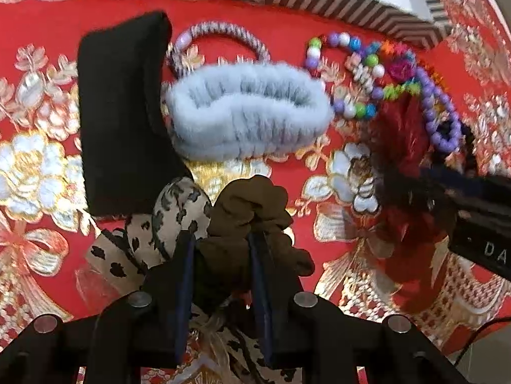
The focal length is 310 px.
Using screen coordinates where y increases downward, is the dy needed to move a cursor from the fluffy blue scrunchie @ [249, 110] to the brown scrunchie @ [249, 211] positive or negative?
Positive.
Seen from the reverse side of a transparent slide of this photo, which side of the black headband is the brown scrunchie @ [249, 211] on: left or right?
Left.
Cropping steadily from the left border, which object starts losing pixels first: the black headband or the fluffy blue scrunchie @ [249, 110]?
The black headband.
